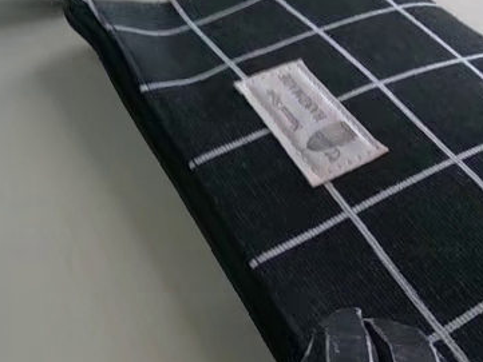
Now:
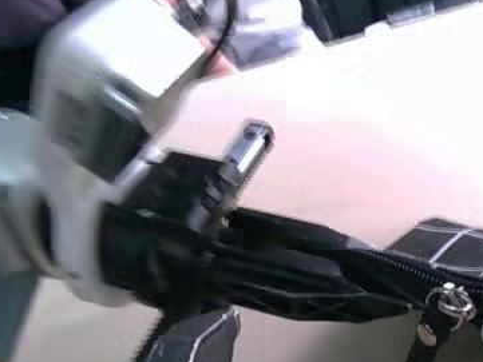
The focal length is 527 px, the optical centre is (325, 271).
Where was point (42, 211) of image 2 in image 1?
out of view
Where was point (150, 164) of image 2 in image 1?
out of view
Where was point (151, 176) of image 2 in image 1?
out of view
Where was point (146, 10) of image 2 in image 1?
out of view
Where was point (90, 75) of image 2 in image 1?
out of view
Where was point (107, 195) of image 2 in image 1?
out of view
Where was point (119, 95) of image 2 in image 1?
out of view
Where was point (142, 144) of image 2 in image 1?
out of view
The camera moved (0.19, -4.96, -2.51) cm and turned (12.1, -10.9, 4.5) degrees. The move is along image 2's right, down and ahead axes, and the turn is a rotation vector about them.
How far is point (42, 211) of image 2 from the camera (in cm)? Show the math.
Same point in image 1: out of view, so can't triangulate
Depth ≈ 19.0 cm
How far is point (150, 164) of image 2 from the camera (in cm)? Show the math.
Same point in image 1: out of view, so can't triangulate
Depth ≈ 18.4 cm
